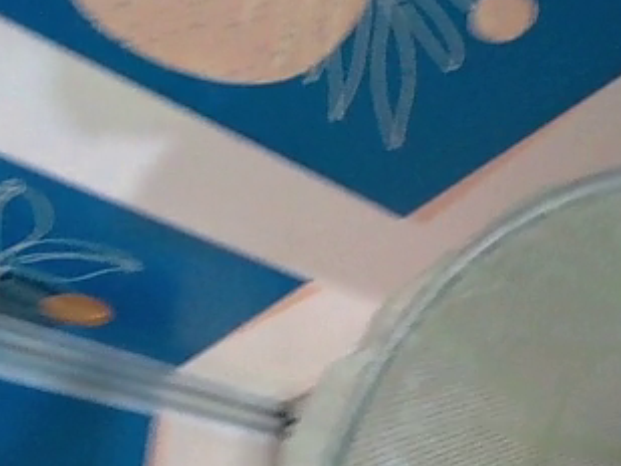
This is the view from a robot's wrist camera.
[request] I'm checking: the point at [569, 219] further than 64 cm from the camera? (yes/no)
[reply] no
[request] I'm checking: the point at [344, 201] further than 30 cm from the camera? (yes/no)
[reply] yes
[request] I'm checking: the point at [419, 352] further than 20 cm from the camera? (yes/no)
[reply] yes
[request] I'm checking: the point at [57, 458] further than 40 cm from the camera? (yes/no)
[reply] yes
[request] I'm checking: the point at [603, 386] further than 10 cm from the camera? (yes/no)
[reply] yes
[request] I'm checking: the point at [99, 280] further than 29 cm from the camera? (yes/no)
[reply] yes
